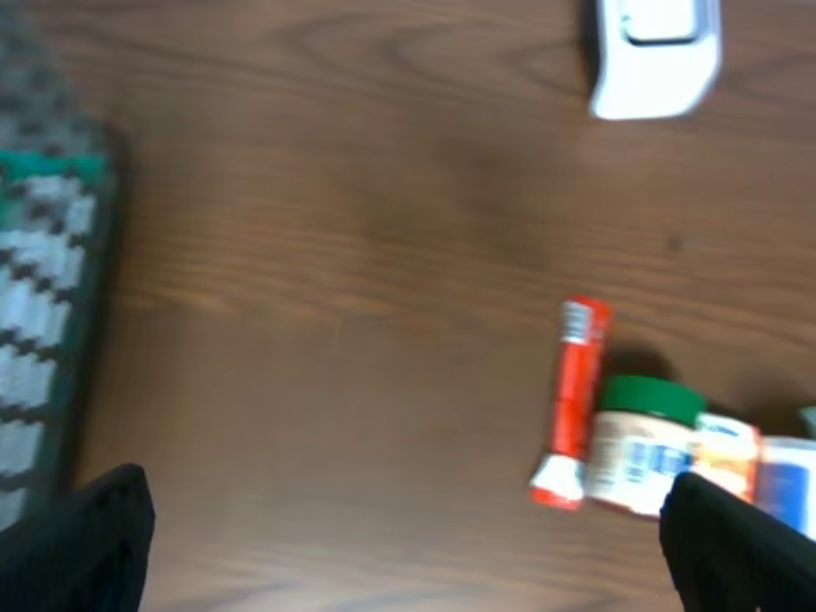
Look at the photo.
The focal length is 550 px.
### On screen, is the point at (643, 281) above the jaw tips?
Yes.

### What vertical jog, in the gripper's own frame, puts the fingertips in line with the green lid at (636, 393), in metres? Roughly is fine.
Down by 0.13 metres.

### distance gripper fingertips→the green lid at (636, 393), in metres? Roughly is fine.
~0.30 metres.

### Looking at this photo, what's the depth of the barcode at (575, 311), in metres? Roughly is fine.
~0.42 metres.

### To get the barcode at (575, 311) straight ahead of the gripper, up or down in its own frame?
Down.

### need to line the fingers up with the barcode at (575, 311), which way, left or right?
Right.

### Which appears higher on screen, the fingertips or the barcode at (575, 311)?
The barcode at (575, 311).

